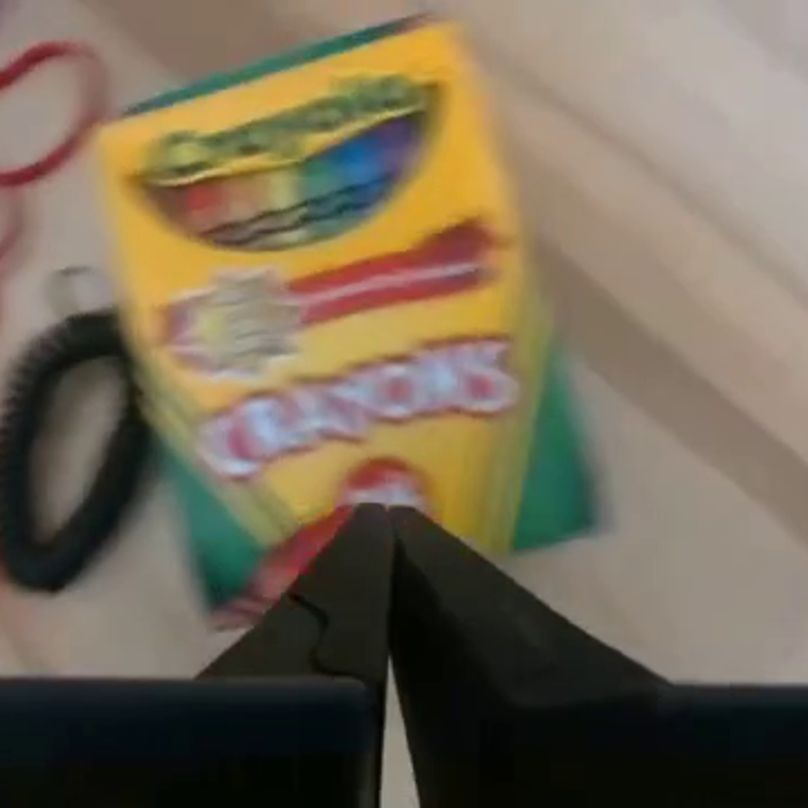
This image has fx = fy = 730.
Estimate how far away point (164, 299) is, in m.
0.13
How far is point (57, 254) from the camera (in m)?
0.17
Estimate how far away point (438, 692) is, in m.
0.07
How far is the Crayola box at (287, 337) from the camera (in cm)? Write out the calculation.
True span ≈ 6.9 cm
Edge pixels: (145, 381), (523, 267)
Span in the image = sqrt((523 - 145)^2 + (381 - 267)^2) = 395 px
Depth = focal length * true span / span in the image = 730 * 6.9 / 395 = 12.8 cm
